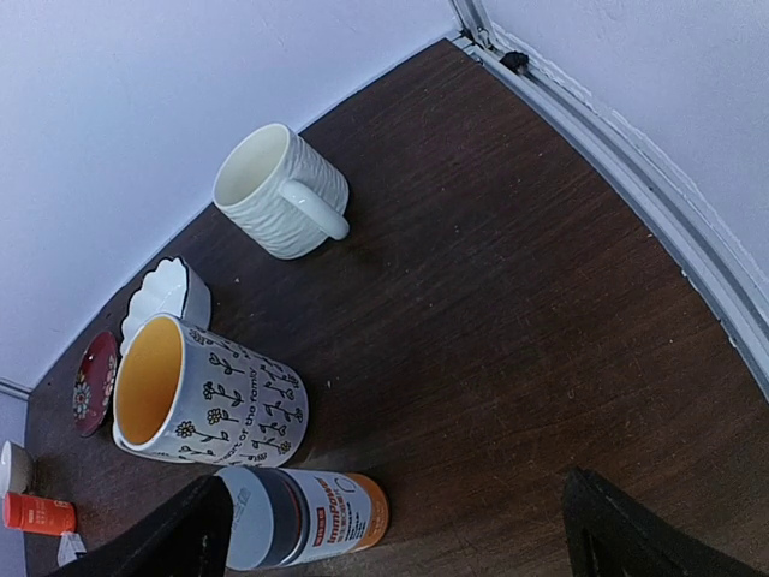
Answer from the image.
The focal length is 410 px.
1. need width of the cream mug @ (276, 186)
Tell me briefly.
Somewhere near 3.5 inches.
2. Which object, the cream mug @ (276, 186) or the red flowered plate, has more distance to the camera? Tell me briefly.
the red flowered plate
3. How far away from the viewer does the white scalloped bowl sit? Tell me briefly.
It's 16.6 inches away.
4. In the actual world, the white scalloped bowl @ (172, 289) is how far from the cream mug @ (276, 186)? Tell me briefly.
It's about 8.6 inches.
